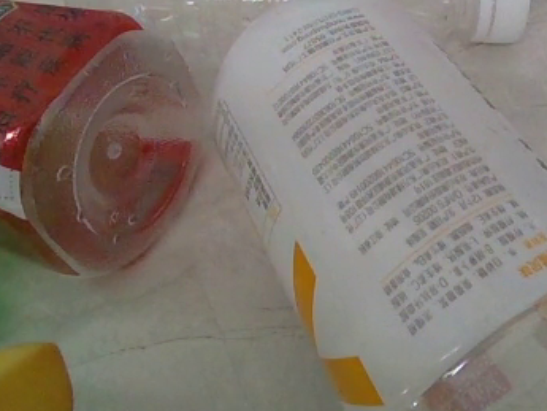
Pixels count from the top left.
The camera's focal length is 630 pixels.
Left/right direction to push the red-labelled bottle at <27, 129> to the white-labelled bottle at <390, 200>: right.
The answer for where the white-labelled bottle at <390, 200> is vertically in the image relative to the red-labelled bottle at <27, 129> is down.
